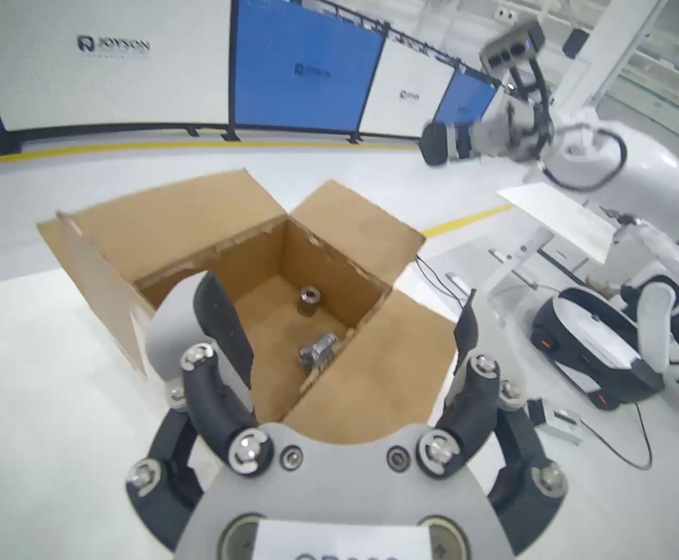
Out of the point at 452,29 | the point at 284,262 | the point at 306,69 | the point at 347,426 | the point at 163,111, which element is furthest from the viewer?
the point at 452,29

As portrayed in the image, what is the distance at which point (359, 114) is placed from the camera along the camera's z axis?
9.275 ft

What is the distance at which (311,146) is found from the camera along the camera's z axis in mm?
2575

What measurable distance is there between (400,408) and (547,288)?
2.40m

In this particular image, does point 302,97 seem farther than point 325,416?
Yes

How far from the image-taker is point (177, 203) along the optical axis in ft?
1.20

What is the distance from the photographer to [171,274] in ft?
1.03

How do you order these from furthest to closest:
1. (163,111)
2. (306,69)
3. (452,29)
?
(452,29) > (306,69) > (163,111)

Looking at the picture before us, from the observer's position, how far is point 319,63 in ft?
7.14

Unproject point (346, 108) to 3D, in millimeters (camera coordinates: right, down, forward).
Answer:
(3, -1855, 2677)

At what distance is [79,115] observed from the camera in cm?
150.7

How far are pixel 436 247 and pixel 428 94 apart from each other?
2.42 meters

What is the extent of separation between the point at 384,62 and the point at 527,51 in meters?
2.98

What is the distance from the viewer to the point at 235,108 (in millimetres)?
2080

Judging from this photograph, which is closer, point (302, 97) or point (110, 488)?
point (110, 488)

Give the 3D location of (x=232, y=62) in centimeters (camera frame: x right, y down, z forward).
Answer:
(-86.9, -165.8, 182.9)

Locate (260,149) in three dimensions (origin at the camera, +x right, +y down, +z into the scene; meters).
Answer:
(-0.760, -1.167, 2.213)

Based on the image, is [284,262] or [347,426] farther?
[284,262]

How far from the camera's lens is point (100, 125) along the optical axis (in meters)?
1.62

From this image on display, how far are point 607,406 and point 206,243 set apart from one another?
210.9cm

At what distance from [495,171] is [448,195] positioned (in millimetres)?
2119

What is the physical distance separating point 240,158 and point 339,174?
0.86m

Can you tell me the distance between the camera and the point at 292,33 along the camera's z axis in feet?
6.22
